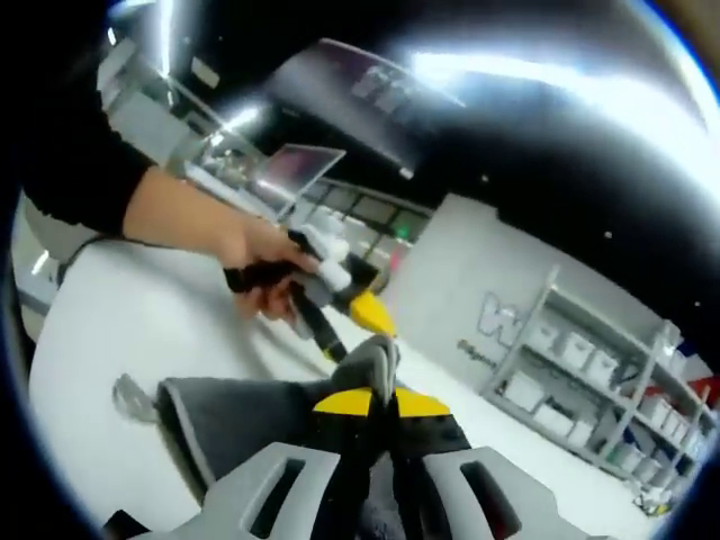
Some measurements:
**Question:** Where along the depth axis is point (513,429), counting from the camera? Measure in feet.
**Answer:** 2.0 ft

**Question:** Depth estimate for point (522,412), please. Measure in feet.
**Answer:** 5.2 ft

**Question:** Find the real distance, not the image one, between point (522,412) and point (466,201). Measure in feet.
**Answer:** 8.6 ft

